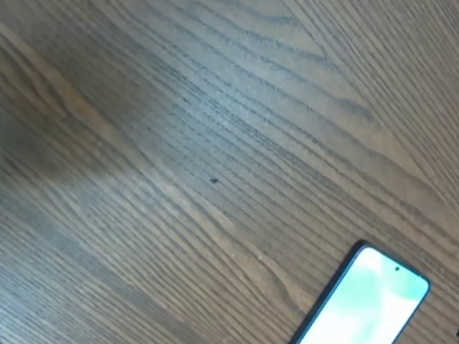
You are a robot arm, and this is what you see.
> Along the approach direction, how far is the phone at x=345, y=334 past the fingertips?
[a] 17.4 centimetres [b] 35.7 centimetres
a
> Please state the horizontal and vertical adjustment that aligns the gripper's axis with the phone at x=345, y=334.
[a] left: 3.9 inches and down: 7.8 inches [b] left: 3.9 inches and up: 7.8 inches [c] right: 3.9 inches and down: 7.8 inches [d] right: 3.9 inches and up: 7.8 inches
c
